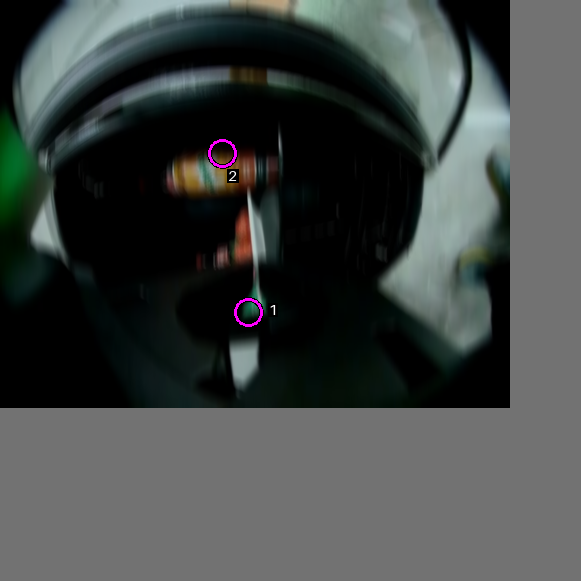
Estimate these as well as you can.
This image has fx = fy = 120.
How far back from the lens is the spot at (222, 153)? about 0.14 m
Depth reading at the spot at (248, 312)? about 0.16 m
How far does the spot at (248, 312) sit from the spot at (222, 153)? about 0.25 m
